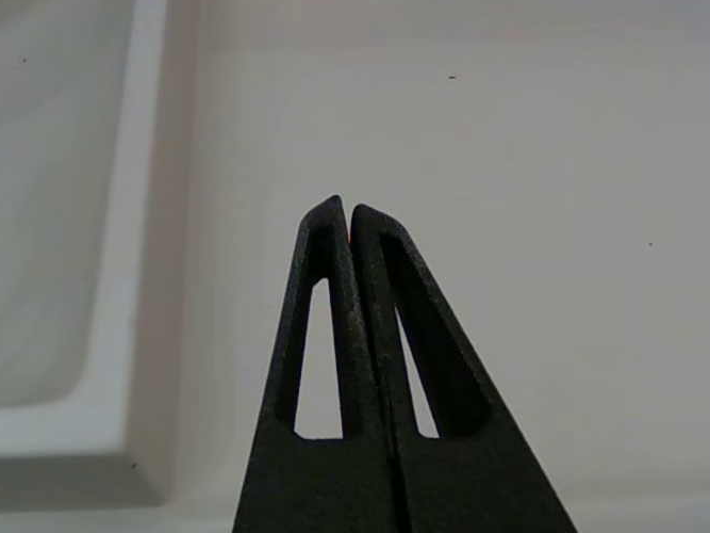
Report the depth value at the counter at 578,135.
(A) 58.5 cm
(B) 33.7 cm
(B) 33.7 cm
the spot at pixel 101,401 further from lens than the spot at pixel 493,283
(A) Yes
(B) No
(B) No
Which of these two is further from the camera: the spot at pixel 45,264, the spot at pixel 1,152?
(A) the spot at pixel 45,264
(B) the spot at pixel 1,152
(B) the spot at pixel 1,152
How far is the spot at pixel 219,220 from me, looking through this camera?
(A) 31.0 cm
(B) 62.6 cm
(A) 31.0 cm
Give the 3D distance separating the counter at 578,135 and the spot at pixel 45,264.
(A) 26.5 cm
(B) 55.0 cm
(A) 26.5 cm
whether the spot at pixel 294,195 is farther from the viewer than the spot at pixel 122,199
(A) No
(B) Yes
(B) Yes
How far is it from the spot at pixel 1,152 over to the spot at pixel 493,283?
(A) 105.2 cm
(B) 42.9 cm
(C) 67.2 cm
(D) 27.4 cm
(D) 27.4 cm
